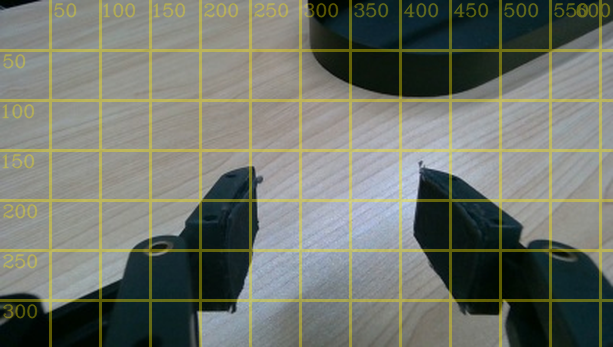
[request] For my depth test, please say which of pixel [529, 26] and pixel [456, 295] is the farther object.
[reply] pixel [529, 26]
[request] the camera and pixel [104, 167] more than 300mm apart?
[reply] No
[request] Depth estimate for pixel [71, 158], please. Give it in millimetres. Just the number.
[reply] 185
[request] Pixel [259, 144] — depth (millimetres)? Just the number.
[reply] 184
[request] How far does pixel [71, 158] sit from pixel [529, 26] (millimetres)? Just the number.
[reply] 338
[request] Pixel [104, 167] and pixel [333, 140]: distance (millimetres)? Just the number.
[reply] 132
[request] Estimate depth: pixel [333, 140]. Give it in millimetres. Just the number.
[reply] 182
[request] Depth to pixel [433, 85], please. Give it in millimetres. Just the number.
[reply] 195
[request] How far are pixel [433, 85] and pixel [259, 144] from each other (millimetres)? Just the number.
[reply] 113
